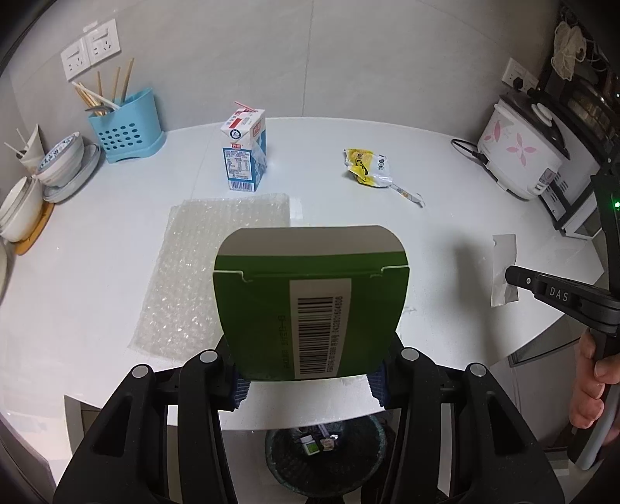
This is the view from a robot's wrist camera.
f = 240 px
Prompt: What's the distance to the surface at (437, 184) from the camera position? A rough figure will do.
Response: ~0.39 metres

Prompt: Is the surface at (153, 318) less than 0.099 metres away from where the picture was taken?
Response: no

